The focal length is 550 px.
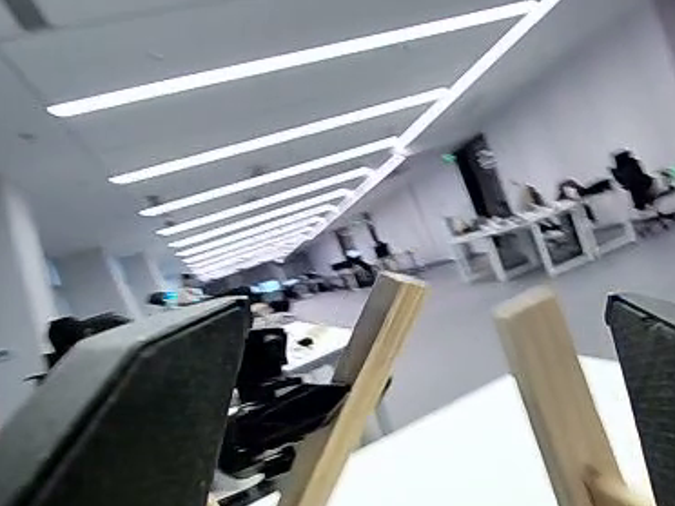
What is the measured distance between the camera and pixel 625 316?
89 mm

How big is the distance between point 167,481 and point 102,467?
14 millimetres

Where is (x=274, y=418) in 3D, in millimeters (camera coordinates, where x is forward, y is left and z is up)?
(334, 37, -99)

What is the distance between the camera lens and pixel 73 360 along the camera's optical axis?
0.237ft

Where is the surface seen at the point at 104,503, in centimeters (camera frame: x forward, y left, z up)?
(6.4, 2.5, -2.8)

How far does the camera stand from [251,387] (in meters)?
0.357

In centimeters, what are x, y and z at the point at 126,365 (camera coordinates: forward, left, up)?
(6.9, 2.5, -1.3)

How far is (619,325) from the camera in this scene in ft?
0.299

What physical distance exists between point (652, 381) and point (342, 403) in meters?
0.262

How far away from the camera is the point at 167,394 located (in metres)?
0.075

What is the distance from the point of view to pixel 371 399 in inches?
13.15

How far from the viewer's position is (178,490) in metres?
0.078

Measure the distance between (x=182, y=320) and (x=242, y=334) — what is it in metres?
0.019

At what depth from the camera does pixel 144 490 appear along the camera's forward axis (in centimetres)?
7.0

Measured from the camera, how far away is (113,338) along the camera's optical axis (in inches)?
2.98
